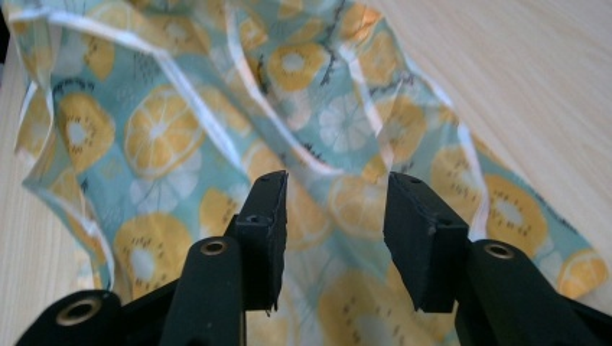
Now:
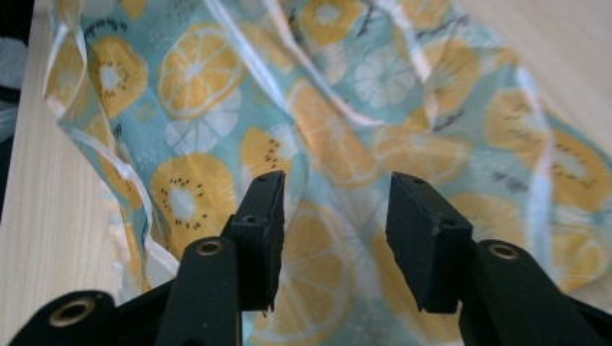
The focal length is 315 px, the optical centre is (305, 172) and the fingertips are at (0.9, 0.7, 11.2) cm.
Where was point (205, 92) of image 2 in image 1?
[168, 153]
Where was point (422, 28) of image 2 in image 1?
[375, 84]
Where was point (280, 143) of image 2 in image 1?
[237, 203]
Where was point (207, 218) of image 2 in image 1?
[166, 278]
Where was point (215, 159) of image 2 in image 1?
[176, 219]
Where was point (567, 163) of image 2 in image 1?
[506, 212]
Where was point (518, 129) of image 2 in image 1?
[458, 184]
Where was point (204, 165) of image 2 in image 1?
[165, 225]
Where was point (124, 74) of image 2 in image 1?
[92, 129]
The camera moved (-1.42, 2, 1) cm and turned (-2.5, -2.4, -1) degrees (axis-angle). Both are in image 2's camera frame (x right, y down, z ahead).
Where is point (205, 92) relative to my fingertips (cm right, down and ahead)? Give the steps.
Same point in image 1: (168, 153)
Lens distortion: small
With the camera's turn undone = (168, 153) rotated by (2.5, 2.4, 1) degrees = (183, 137)
Parallax in y = 137 - 92 = 45 px
Pixels from centre = 137 - 172 = -35 px
Depth = (focal length · move down - pixels from centre · move ahead) / parallax = (315 · 2 - (-35) · 1) / 45 = (630 - (-35)) / 45 = 665 / 45 = 14.8 cm
Right of the camera = (x - centre x) · depth / focal length = (205 - 305) · 14.8 / 315 = -4.7 cm
Down from the camera = (y - centre y) · depth / focal length = (92 - 172) · 14.8 / 315 = -3.8 cm
Offset = (right, down, depth) - fingertips = (-4.7, -3.8, 14.8) - (0.9, 0.7, 11.2) = (-5.6, -4.5, 3.6) cm
Between the fingers? no
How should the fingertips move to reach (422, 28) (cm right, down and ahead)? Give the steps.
Same point in image 1: (375, 84)
Lens distortion: small
With the camera's turn undone = (375, 84) rotated by (2.5, 2.4, 1) degrees = (392, 69)
Parallax in y = 69 - 28 = 41 px
Pixels from centre = 69 - 172 = -103 px
Depth = (focal length · move down - pixels from centre · move ahead) / parallax = (315 · 2 - (-103) · 1) / 41 = (630 - (-103)) / 41 = 733 / 41 = 17.9 cm
Right of the camera = (x - centre x) · depth / focal length = (422 - 305) · 17.9 / 315 = 6.6 cm
Down from the camera = (y - centre y) · depth / focal length = (28 - 172) · 17.9 / 315 = -8.2 cm
Offset = (right, down, depth) - fingertips = (6.6, -8.2, 17.9) - (0.9, 0.7, 11.2) = (5.7, -8.9, 6.7) cm
Between the fingers? no
